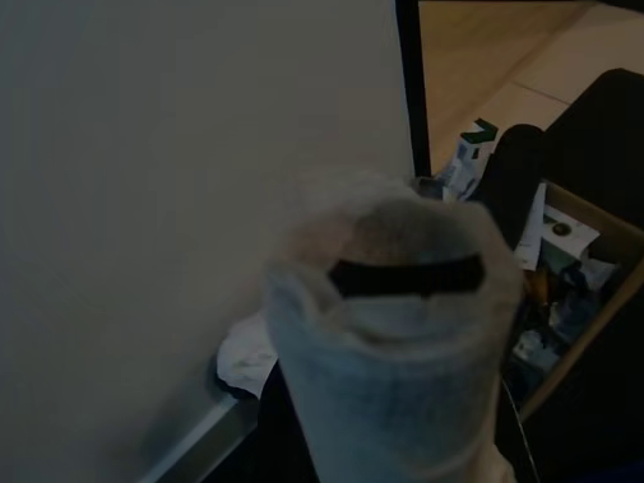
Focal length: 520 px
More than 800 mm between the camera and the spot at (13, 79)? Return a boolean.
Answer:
False
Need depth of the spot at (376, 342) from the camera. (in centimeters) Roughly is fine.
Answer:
It's 8 cm away.
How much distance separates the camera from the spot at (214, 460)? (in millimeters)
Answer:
Estimated at 716 mm.
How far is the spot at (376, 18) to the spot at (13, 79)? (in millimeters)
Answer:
Around 328 mm, point to point.
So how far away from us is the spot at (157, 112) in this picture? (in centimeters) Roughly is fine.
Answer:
Roughly 39 cm.
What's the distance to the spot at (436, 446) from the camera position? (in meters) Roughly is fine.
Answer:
Approximately 0.08 m.
